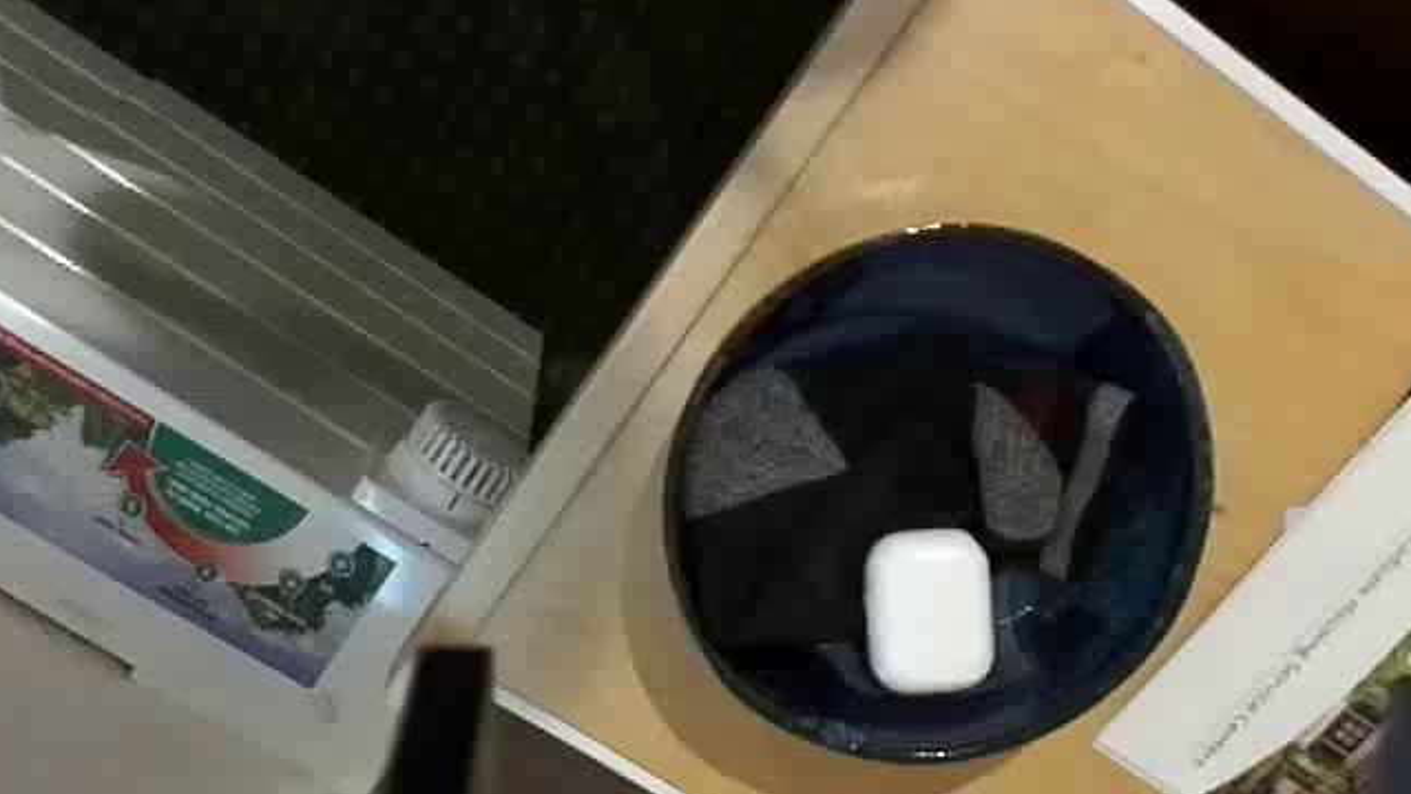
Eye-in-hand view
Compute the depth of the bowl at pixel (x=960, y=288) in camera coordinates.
57.9 cm
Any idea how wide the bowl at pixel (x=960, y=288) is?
19.5 cm
